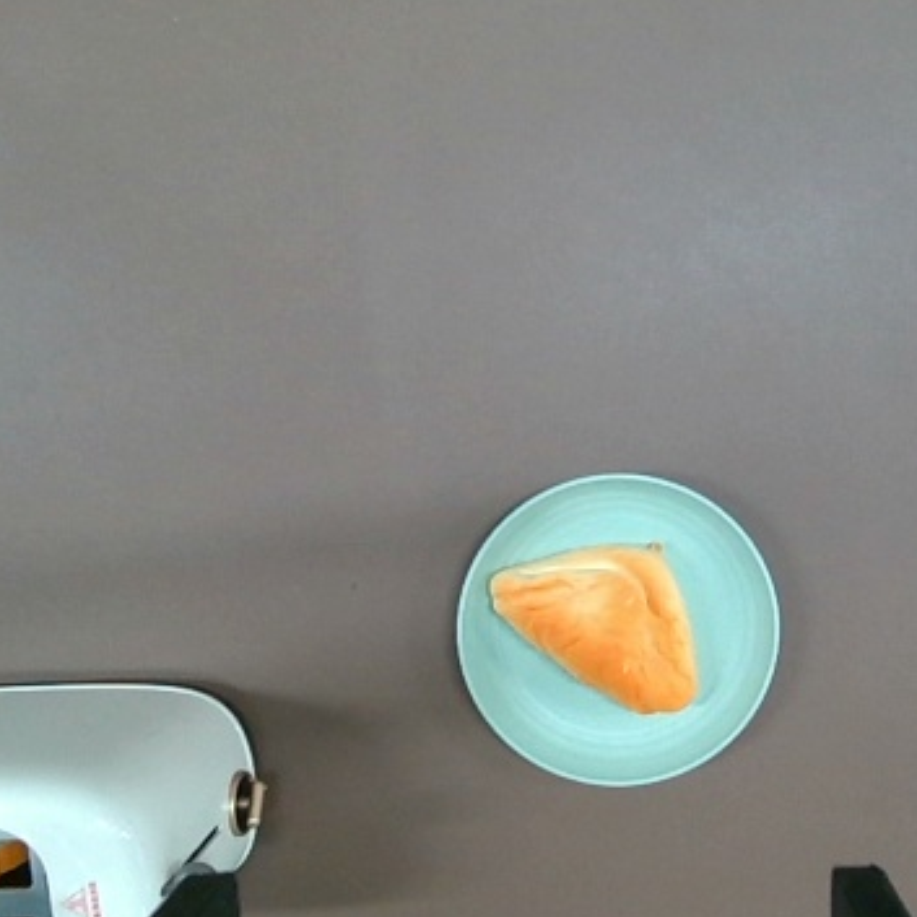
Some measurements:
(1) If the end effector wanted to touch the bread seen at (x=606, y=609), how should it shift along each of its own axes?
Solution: 0.6 cm right, 5.6 cm down, 43.6 cm forward
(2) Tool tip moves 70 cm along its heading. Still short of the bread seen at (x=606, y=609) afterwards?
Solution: No
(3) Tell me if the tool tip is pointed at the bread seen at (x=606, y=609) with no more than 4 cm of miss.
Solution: No
